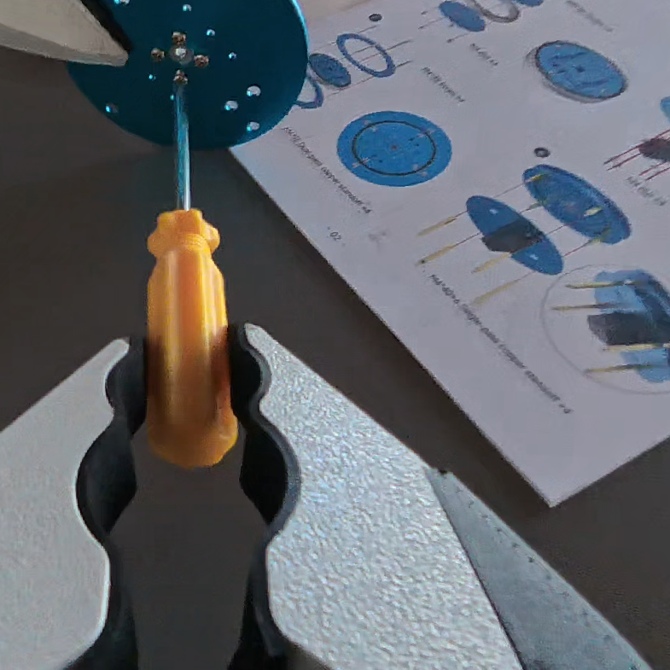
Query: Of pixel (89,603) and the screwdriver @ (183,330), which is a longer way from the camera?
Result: the screwdriver @ (183,330)
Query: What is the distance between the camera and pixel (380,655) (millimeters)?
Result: 70 millimetres
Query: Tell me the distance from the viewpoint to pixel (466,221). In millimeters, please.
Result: 243 millimetres
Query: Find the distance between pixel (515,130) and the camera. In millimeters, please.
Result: 272 millimetres
